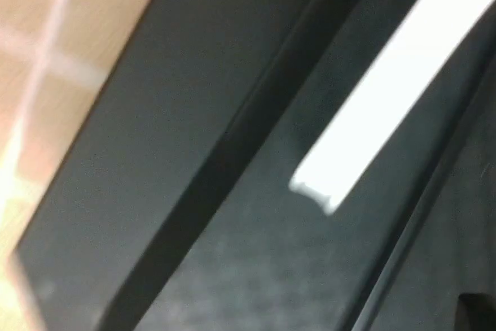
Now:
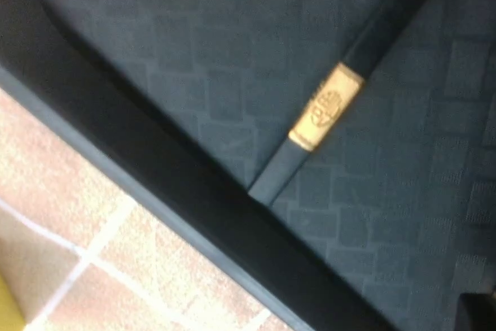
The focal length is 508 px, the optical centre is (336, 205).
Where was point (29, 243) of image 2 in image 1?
out of view
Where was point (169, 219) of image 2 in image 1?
out of view
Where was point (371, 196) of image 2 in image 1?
out of view
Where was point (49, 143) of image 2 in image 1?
out of view
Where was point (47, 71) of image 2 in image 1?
out of view
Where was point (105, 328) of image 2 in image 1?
out of view
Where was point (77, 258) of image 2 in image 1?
out of view
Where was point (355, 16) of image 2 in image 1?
out of view
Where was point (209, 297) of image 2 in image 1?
out of view
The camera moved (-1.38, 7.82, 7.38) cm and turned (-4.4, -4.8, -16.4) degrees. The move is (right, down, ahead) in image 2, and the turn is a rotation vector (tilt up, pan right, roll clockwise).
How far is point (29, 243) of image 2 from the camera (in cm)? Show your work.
Match in image 1: out of view, so can't triangulate
Estimated depth ≈ 14.2 cm
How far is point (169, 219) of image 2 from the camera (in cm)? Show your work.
Match in image 1: out of view, so can't triangulate
Estimated depth ≈ 11.4 cm
